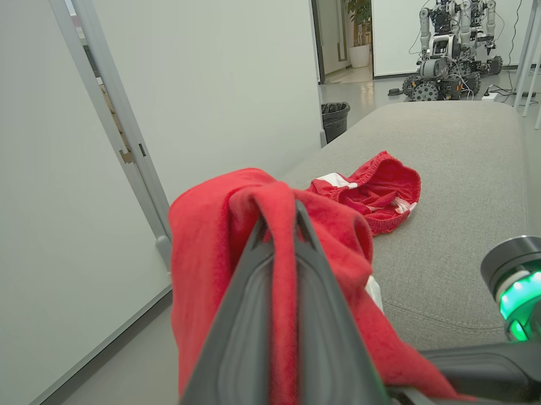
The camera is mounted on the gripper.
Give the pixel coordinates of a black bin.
column 335, row 117
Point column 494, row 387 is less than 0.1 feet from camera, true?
No.
